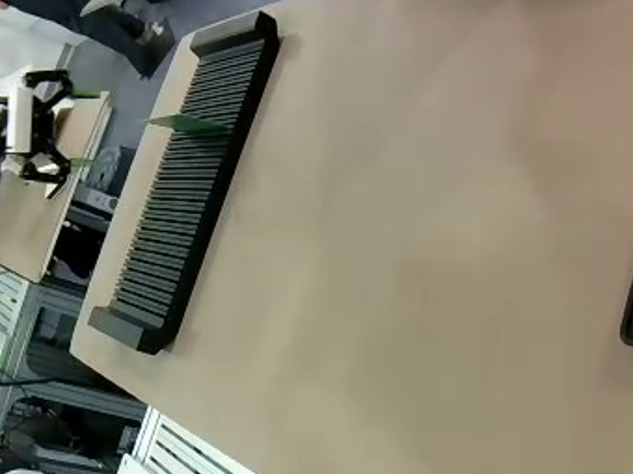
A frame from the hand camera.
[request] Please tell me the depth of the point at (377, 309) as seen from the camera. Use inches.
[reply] 23.8
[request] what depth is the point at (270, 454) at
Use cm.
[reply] 63.1
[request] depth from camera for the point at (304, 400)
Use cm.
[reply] 62.8
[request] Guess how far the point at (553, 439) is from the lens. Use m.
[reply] 0.434
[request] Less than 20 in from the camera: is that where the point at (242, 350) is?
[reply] No.
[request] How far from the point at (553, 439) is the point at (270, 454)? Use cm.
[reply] 29.9
